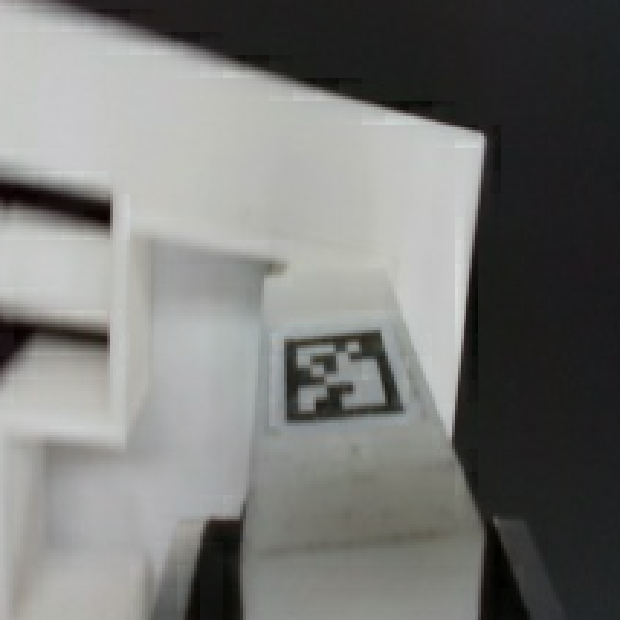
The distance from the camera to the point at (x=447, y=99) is 14.5 cm.
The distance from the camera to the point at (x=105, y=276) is 12.8 cm.
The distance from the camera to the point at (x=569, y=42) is 14.6 cm.
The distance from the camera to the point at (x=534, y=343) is 15.9 cm.
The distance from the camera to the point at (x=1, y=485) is 12.4 cm.
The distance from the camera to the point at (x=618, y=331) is 16.0 cm.
